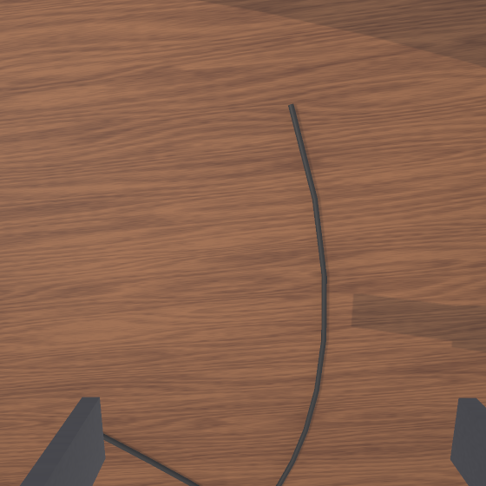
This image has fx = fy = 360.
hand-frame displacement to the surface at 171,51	Left 5.3 cm, up 14.3 cm, forward 13.4 cm
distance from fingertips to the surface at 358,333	14.8 cm
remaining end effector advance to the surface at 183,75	13.4 cm
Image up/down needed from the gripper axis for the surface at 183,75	Up
